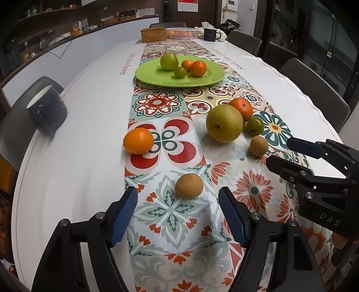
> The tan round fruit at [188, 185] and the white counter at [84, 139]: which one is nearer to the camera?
the tan round fruit
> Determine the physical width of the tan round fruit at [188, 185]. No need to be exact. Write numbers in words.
three centimetres
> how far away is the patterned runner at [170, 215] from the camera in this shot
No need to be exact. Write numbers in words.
thirteen centimetres
